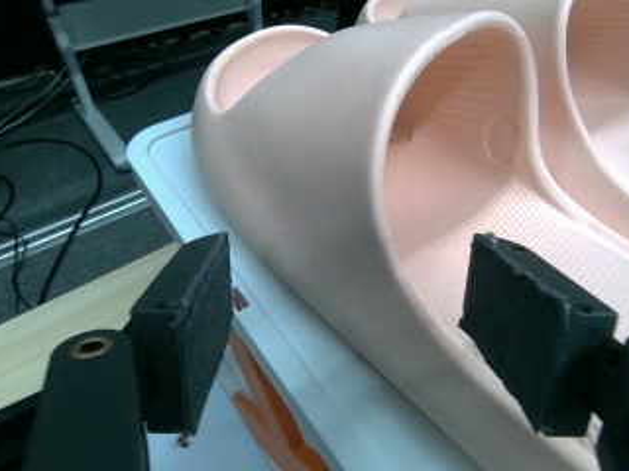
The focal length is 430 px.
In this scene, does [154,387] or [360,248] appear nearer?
[154,387]

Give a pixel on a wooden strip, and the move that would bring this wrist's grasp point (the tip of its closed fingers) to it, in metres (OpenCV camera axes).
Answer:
(14,362), offset (-0.244, 0.092, 0.217)

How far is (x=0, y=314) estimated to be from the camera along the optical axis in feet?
3.55

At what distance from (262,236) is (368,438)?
74 mm

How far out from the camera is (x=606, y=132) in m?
0.19

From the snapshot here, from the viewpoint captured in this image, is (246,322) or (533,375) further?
(246,322)

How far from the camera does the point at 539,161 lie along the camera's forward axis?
150 mm

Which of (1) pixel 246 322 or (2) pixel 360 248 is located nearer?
(2) pixel 360 248

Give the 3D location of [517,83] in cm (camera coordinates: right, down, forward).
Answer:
(6.9, -5.2, 14.5)

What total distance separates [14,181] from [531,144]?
1633mm

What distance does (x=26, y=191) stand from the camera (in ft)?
4.46

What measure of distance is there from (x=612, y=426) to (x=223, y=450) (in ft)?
0.85

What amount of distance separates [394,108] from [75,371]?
0.293 feet

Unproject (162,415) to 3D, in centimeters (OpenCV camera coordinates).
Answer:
(-2.6, 3.1, 7.2)

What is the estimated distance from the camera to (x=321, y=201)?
0.13 meters

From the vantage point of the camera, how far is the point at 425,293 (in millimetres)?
125

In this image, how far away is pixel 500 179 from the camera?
0.16 meters

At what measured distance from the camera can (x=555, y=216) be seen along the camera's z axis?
0.15 m
